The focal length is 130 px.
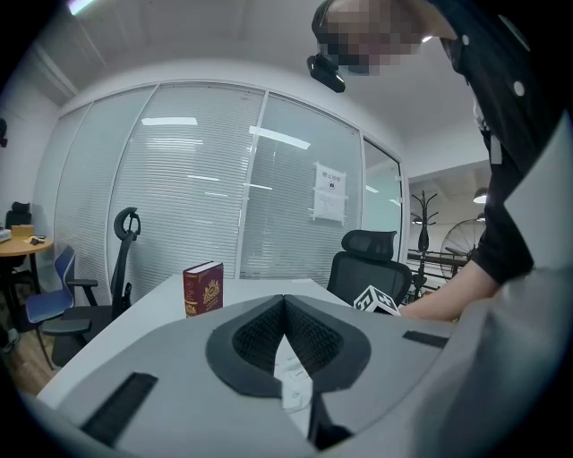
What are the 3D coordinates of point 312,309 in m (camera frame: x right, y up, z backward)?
(0.020, -0.055, -0.084)

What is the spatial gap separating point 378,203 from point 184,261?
1911 millimetres

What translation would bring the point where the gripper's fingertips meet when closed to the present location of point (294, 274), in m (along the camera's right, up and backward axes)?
(0.076, -0.295, -0.900)

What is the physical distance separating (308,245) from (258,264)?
0.408 metres

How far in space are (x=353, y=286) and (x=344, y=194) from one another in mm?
803

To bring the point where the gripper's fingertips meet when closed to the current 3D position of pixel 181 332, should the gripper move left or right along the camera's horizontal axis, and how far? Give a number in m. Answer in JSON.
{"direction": "left", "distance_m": 0.064}

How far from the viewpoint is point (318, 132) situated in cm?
106.7

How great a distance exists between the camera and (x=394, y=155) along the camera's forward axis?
1445mm

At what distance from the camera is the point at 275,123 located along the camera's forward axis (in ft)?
3.104

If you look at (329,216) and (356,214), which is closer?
(329,216)

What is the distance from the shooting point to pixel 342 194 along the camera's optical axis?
1130mm

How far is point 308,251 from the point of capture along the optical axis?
3.423ft

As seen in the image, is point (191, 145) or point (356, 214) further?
point (356, 214)

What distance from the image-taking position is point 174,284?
0.592m

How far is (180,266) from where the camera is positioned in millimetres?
767

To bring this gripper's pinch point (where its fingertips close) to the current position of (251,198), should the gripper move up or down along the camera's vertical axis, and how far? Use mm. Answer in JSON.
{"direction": "up", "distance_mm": 269}

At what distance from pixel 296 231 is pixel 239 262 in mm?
469

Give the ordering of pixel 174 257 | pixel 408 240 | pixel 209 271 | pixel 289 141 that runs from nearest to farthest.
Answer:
1. pixel 209 271
2. pixel 174 257
3. pixel 289 141
4. pixel 408 240

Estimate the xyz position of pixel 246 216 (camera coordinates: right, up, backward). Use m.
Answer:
(-0.250, 0.090, -0.902)

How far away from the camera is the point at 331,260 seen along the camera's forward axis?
111.4cm

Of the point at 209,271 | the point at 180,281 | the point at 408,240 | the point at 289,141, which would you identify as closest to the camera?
the point at 209,271

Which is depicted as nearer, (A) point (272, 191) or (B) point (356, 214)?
(A) point (272, 191)

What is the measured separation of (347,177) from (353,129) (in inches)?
25.89

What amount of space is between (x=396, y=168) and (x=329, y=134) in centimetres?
125.1

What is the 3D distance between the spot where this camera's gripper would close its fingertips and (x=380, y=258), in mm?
637

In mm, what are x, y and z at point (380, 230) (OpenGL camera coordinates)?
(1116, -13, -1365)

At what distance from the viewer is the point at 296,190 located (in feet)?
3.305
